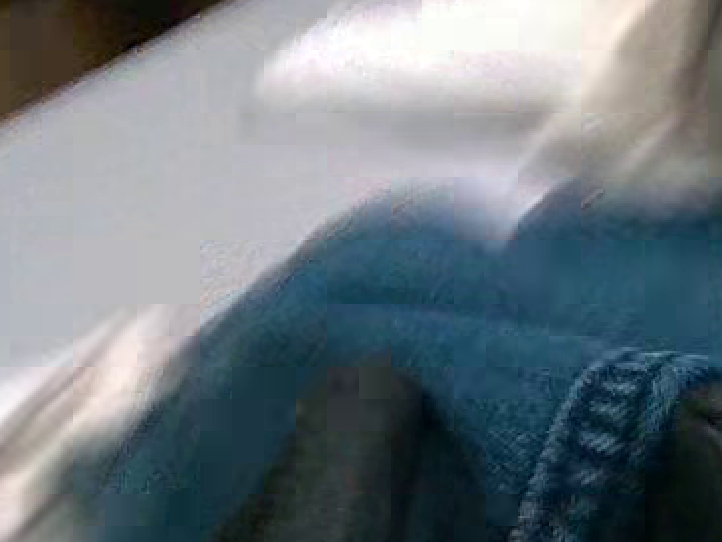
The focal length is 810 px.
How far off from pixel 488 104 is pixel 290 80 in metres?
0.133

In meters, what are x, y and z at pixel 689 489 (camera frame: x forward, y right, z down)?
(0.074, 0.032, 0.021)

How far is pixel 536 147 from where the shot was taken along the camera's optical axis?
1.563 ft

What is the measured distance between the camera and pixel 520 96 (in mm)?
488

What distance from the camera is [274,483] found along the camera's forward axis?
0.073 m

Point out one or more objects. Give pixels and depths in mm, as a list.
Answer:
- denim hem (566, 515): 80 mm

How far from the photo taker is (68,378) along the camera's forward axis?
34.5cm

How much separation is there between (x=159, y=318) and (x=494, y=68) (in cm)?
25.0

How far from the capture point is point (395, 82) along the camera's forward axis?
20.45 inches

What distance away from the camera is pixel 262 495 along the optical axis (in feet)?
0.236

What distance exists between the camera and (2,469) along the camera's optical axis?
0.980ft

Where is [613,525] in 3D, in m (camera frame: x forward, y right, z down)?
(0.079, 0.026, 0.026)

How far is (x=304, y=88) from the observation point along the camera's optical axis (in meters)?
0.539

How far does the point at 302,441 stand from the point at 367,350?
0.105 feet
